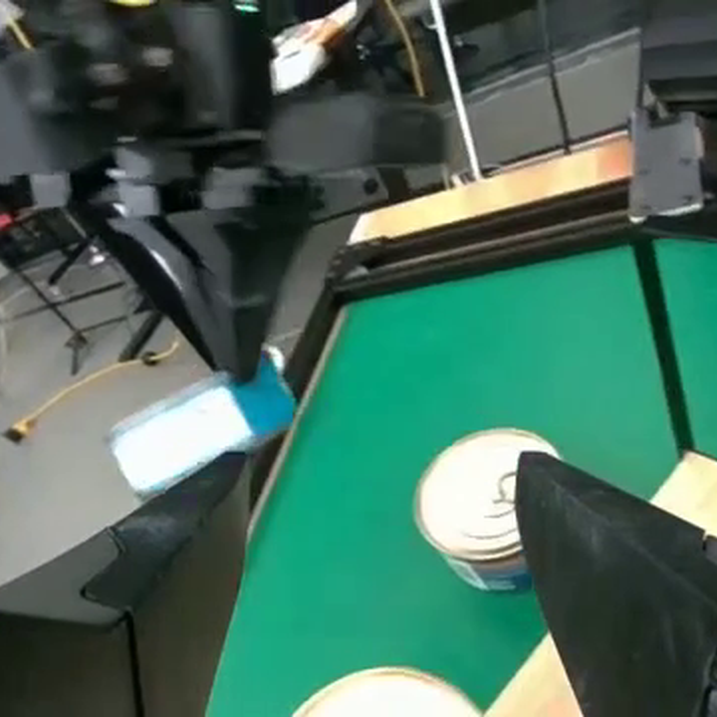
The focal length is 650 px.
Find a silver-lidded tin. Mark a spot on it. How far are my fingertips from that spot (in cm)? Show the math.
Where the fingertips would meet: pixel (390, 477), depth ≈ 11.0 cm
Silver-lidded tin: pixel (465, 500), depth ≈ 35.0 cm
Forward = object depth - fingertip depth = 35.0 - 11.0 = 24.0 cm
Right of the fingertips ≈ 6.3 cm
Down from the fingertips ≈ 5.5 cm
Total distance = √(forward² + right² + down²) = √(24.0² + 6.3² + 5.5²) = 25.4 cm
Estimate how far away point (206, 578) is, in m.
0.079
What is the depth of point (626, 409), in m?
0.393
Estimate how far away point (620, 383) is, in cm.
40.9
